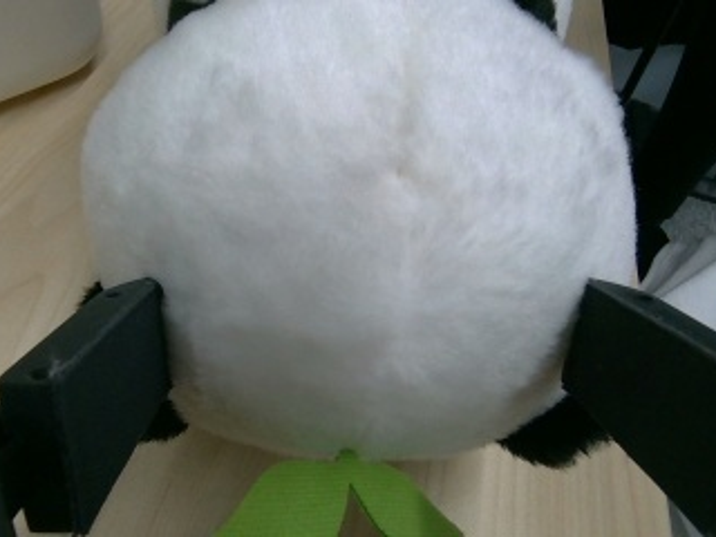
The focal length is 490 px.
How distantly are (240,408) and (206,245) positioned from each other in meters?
0.030

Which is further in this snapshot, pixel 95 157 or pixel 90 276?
pixel 90 276

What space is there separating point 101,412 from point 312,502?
0.038 m

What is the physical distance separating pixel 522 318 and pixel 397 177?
0.031 meters

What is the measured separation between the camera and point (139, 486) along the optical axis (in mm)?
141

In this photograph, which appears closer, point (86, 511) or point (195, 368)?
point (86, 511)

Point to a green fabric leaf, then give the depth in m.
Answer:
(336, 504), 0.081 m

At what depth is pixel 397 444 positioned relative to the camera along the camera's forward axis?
0.087 m

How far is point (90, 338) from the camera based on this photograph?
6.2cm

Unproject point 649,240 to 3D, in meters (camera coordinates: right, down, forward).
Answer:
(0.243, -0.023, 0.422)

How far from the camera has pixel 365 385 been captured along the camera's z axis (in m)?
0.077

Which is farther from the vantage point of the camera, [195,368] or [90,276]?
[90,276]

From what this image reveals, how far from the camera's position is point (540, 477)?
0.554ft

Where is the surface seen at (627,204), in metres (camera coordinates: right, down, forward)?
(0.050, -0.012, 0.094)

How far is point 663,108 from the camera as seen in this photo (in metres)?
0.456

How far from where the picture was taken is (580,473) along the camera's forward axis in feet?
0.567

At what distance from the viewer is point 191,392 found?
0.088 metres

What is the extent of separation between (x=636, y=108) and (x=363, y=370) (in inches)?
62.40
